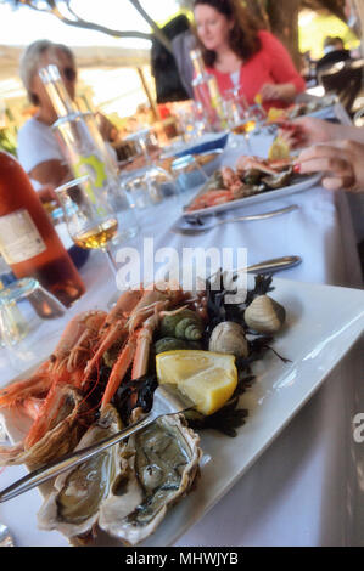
What distance is the metal serving utensil at pixel column 218, row 222 from the camera at in inches? Answer in JSON. -> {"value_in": 24.8}
Using depth, how far is the spot at pixel column 177, row 176 from the metal serving utensil at pixel column 218, row 222 in inches? Answer in JSON. -> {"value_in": 10.7}
Tell me whether the spot at pixel column 9, row 397 is closer to the camera than the spot at pixel column 177, row 176. Answer in JSON. -> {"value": true}
how far away is the spot at pixel column 150, row 434 from the camera in this shot
Give it in inches. Answer in JSON. -> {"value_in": 13.0}
